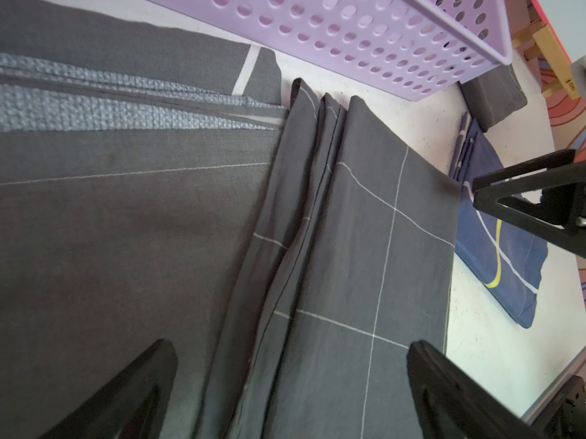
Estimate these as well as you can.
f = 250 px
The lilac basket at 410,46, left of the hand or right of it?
right
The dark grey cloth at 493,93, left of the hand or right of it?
right
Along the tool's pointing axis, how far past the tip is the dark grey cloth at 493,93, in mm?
322 mm
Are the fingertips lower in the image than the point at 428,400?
no
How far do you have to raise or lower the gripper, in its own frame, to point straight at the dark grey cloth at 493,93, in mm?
up by 76 mm
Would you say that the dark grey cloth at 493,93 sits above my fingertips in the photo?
yes
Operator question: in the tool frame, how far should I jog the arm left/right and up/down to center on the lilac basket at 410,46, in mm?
right by 92 mm; up by 111 mm
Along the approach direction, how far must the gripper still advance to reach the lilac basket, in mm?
158 mm
